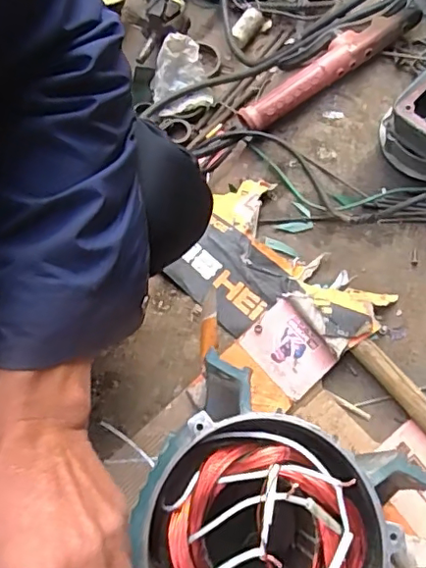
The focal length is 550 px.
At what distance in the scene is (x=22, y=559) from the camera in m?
0.288

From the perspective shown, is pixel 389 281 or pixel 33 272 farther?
pixel 389 281

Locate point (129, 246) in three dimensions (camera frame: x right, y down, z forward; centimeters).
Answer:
(-5.4, -2.6, 35.4)

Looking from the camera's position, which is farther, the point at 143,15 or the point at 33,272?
the point at 143,15

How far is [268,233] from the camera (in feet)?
2.229

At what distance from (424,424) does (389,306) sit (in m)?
0.134

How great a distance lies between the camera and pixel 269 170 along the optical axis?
0.720 m

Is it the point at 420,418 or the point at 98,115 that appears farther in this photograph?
the point at 420,418

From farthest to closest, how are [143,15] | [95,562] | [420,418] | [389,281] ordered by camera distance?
[143,15] → [389,281] → [420,418] → [95,562]

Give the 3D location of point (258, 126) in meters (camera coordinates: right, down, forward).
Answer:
(0.061, -0.215, 0.716)

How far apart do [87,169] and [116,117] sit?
41mm

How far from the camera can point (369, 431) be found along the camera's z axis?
612 mm

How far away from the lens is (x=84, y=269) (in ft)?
1.091

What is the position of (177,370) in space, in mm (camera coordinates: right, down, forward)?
(-40, 92, 627)

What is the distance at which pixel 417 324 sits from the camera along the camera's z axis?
638mm

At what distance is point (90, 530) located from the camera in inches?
12.15

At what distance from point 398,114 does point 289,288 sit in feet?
0.816

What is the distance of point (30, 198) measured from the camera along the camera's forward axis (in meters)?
0.329

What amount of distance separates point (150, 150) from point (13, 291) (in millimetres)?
160

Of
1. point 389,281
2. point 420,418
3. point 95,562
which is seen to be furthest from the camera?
point 389,281

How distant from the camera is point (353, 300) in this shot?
0.620 meters

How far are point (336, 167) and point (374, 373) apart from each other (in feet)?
0.892

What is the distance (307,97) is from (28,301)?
1.776 feet
